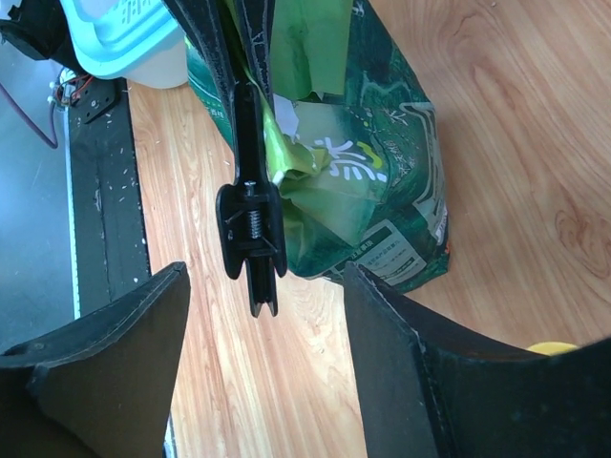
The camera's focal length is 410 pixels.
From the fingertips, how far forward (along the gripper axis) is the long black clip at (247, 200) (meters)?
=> 0.020 meters ahead.
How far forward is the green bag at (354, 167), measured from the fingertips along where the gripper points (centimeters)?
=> I'd say 5.4 centimeters.
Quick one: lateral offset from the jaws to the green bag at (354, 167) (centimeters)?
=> 4.5 centimeters right, approximately.
